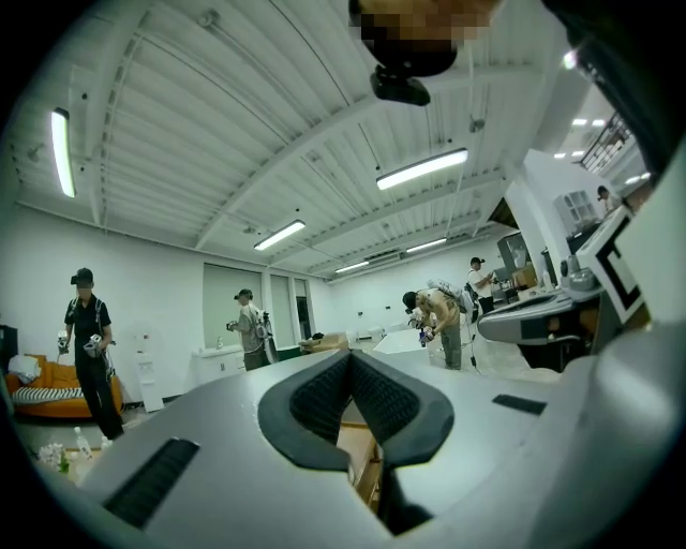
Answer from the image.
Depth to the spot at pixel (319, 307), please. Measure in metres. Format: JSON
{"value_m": 5.384}

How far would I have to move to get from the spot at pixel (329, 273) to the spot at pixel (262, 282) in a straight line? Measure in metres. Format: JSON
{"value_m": 2.274}

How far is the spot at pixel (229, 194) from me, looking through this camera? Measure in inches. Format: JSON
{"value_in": 69.4}

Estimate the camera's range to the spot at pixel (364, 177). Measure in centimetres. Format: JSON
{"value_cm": 202.8}

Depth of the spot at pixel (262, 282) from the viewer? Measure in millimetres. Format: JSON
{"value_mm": 3915}

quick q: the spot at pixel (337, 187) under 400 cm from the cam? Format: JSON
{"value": true}

